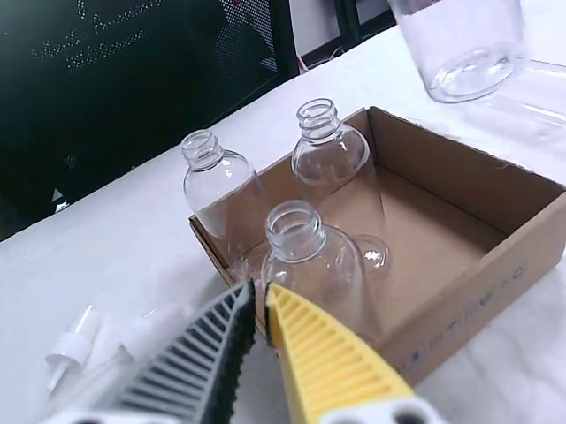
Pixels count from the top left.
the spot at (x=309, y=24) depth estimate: 233.4cm
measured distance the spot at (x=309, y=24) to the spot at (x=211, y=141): 236.8cm
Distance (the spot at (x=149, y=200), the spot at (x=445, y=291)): 36.3cm
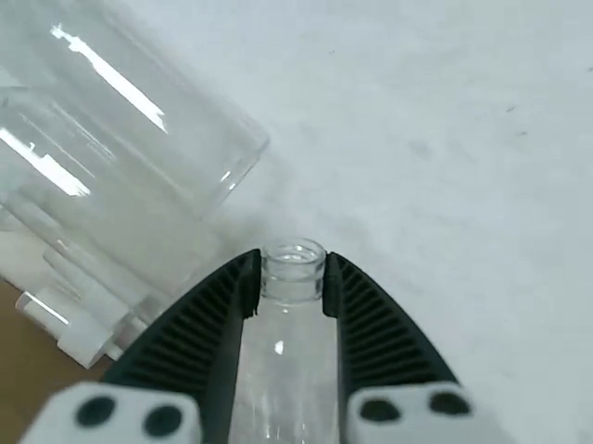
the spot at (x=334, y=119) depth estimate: 16.2cm
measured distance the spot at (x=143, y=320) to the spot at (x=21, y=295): 5.7cm
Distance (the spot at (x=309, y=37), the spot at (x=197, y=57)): 4.4cm
